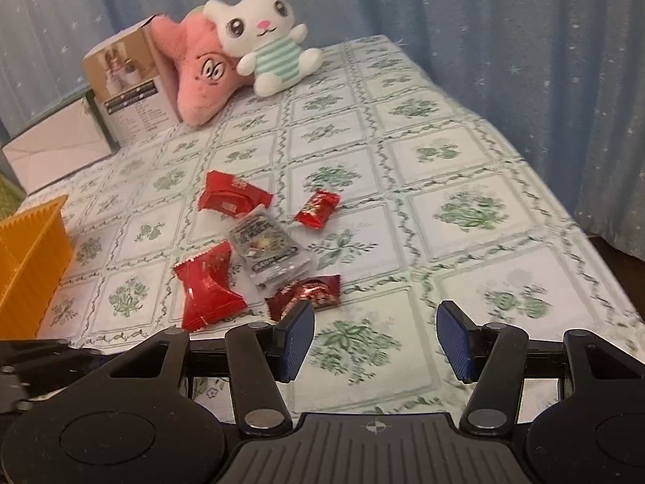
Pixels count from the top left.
How wide does the small red candy located at x=227, y=195 measure (metres)? -> I'd put it at 0.036 m.
Which lies at a shorter distance from the camera: the red packet located at x=211, y=301 or the small product box located at x=134, y=82? -> The red packet is closer.
i need the depth for the small red candy located at x=227, y=195
I need it in metres. -> Its depth is about 0.322 m.
